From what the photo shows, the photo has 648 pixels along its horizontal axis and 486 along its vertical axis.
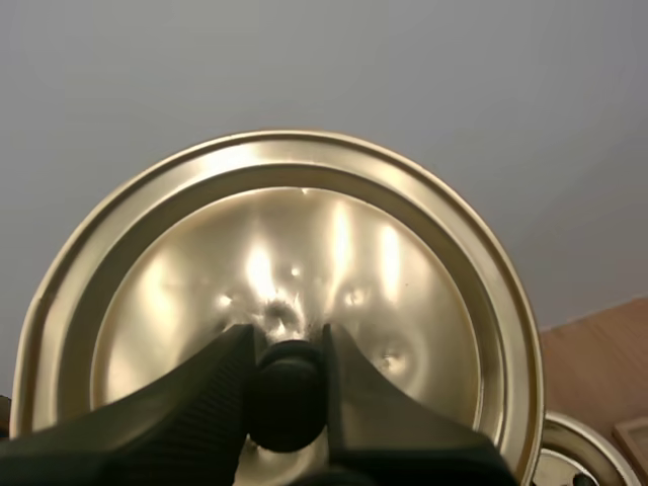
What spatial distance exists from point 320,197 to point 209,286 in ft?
0.17

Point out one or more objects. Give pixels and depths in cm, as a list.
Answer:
- gold lid (304, 234): 14.4 cm

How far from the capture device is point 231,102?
29.7cm

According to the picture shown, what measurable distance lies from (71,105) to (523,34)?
0.34 meters

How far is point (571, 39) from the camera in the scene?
11.94 inches

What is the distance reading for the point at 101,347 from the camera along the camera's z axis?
0.14 m

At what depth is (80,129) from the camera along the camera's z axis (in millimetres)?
292

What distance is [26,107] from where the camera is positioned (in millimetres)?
277

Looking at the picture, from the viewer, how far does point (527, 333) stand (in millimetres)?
133

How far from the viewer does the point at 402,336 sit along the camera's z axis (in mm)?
140

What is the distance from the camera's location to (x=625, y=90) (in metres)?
0.33

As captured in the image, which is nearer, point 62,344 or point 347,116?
point 62,344

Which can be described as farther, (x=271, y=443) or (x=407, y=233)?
(x=407, y=233)

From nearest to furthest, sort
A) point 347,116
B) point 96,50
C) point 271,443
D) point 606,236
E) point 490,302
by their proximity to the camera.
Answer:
point 271,443
point 490,302
point 96,50
point 347,116
point 606,236

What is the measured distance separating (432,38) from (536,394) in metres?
0.26

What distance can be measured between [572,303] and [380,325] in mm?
472

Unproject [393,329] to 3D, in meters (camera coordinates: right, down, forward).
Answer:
(0.023, 0.033, 0.140)

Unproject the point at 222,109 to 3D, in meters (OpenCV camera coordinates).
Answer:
(-0.081, -0.097, 0.299)
